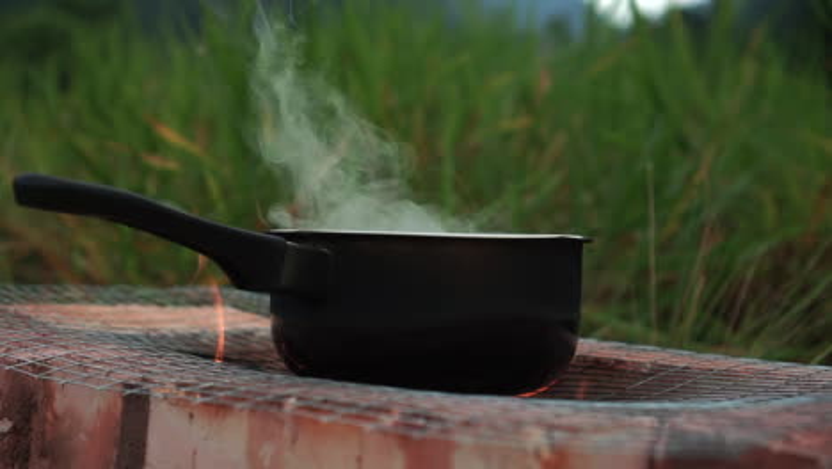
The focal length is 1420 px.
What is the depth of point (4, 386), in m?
0.799
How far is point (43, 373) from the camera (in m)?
0.777
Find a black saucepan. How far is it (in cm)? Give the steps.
Location: (377, 292)
Edge pixels: (20, 201), (575, 340)
Size in pixels = √((575 − 20)² + (340 − 201)²) = 572 px
Real size ≈ 31.8 cm
Depth = focal length × real size / size in pixels = 1420 × 31.8 / 572 = 78.9 cm
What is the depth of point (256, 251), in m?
0.784
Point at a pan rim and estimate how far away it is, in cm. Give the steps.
Location: (438, 235)
Edge pixels: (267, 231), (591, 238)
Size in pixels = √((591 − 267)² + (238 − 231)²) = 324 px
Real size ≈ 18.0 cm
Depth = focal length × real size / size in pixels = 1420 × 18.0 / 324 = 78.9 cm
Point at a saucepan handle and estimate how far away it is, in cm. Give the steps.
Location: (189, 231)
Edge pixels: (15, 178), (328, 281)
Size in pixels = √((328 − 15)² + (281 − 178)²) = 330 px
Real size ≈ 18.1 cm
Depth = focal length × real size / size in pixels = 1420 × 18.1 / 330 = 77.9 cm
